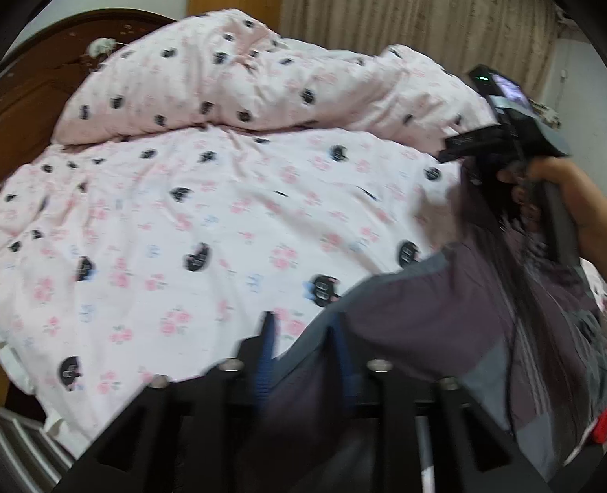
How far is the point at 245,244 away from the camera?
0.23 meters

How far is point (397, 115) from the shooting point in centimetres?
39.4

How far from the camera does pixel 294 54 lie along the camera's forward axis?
420mm

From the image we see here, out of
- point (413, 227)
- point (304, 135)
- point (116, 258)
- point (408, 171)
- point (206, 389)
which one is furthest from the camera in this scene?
point (304, 135)

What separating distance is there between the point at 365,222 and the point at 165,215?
0.23 metres

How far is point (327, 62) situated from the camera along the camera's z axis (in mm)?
367

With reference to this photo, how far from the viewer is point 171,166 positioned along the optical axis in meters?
0.33

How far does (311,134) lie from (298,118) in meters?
0.04

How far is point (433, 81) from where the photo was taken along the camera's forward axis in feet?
1.13

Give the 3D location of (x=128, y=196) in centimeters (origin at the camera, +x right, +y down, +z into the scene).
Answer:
(-23.4, -7.0, 25.7)

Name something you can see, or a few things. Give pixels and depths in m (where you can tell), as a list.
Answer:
- pink cat-print bedding (183, 227): 0.241 m
- beige curtain (417, 23)
- dark wooden headboard (33, 83)

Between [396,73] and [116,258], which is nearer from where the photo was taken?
[116,258]

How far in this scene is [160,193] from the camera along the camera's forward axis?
0.28m

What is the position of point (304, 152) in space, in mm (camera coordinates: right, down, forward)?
(2, -157, 380)

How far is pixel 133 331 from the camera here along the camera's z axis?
14.9 cm

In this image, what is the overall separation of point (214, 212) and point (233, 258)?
79mm

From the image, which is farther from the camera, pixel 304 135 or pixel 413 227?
pixel 304 135

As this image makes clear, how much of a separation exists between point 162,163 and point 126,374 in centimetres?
32.3
